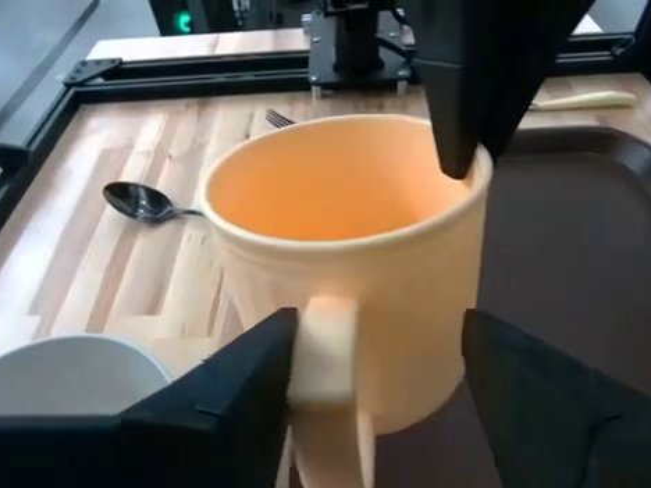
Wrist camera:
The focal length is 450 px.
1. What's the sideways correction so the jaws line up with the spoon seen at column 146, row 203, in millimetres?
204 left
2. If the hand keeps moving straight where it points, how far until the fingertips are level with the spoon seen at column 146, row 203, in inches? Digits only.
12.9
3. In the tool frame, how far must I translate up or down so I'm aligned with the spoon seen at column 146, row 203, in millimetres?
46 down
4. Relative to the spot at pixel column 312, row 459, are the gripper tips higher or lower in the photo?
higher
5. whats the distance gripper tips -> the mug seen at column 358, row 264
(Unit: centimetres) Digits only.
1.9
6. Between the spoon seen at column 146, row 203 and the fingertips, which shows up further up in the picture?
the spoon seen at column 146, row 203
